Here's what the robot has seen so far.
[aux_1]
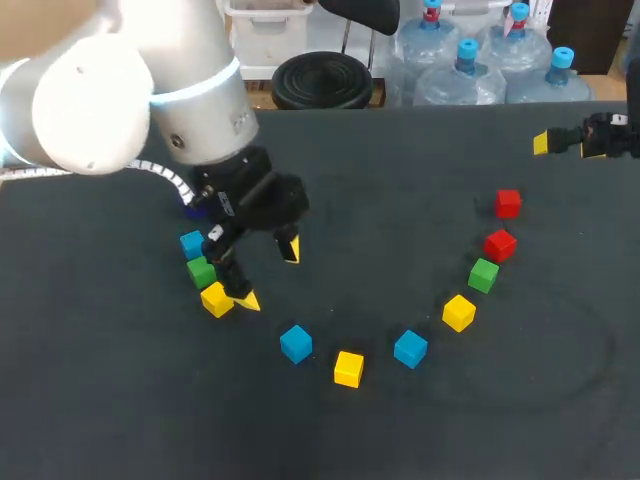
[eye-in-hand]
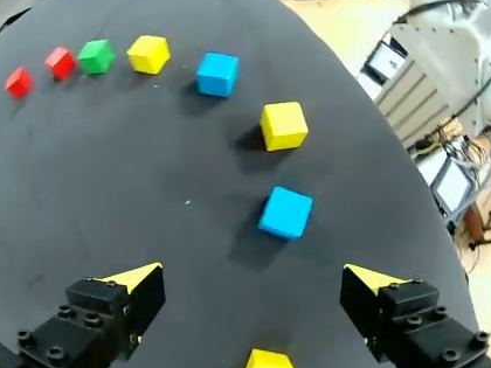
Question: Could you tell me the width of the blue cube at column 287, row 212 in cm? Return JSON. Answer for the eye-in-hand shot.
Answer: {"estimate_cm": 3.2}

